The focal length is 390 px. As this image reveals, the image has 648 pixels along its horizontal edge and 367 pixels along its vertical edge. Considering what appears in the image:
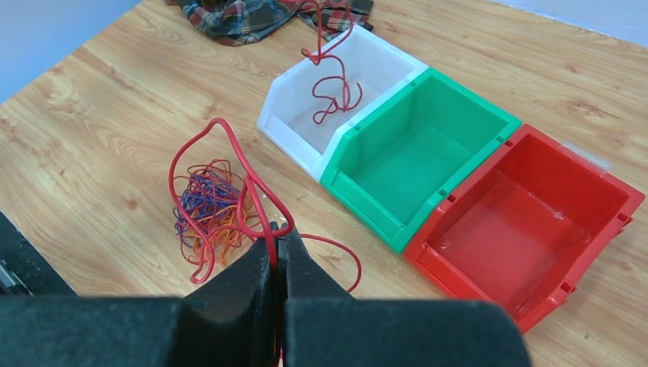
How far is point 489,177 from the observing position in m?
0.408

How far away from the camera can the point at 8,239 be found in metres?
0.479

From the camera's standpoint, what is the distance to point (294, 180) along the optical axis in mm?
487

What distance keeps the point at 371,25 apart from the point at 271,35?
0.535 ft

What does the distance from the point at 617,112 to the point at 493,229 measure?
23.9 cm

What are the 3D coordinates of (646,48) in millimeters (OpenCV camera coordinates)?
(440, -184, 561)

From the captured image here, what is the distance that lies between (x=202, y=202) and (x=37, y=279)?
0.228 m

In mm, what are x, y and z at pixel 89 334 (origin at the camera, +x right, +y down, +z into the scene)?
(-19, 12, 30)

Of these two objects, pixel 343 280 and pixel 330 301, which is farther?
pixel 343 280

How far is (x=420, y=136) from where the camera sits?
50.5 centimetres

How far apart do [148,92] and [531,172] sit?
535 mm

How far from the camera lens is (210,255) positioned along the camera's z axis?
433mm

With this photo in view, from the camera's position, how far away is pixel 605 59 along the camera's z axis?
55.7 cm

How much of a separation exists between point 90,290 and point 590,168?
0.536 m

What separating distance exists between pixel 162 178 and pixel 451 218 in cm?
35.9

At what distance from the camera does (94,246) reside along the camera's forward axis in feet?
1.499

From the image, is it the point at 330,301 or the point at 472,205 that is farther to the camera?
the point at 472,205

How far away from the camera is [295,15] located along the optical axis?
65.4 centimetres

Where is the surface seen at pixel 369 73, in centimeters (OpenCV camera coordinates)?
(6.1, -15.2, 54.3)

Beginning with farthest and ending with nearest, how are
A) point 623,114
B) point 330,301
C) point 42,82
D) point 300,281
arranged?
1. point 42,82
2. point 623,114
3. point 300,281
4. point 330,301

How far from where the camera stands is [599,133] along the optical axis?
494mm

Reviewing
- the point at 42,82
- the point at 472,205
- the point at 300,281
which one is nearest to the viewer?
the point at 300,281

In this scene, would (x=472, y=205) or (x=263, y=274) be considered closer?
(x=263, y=274)
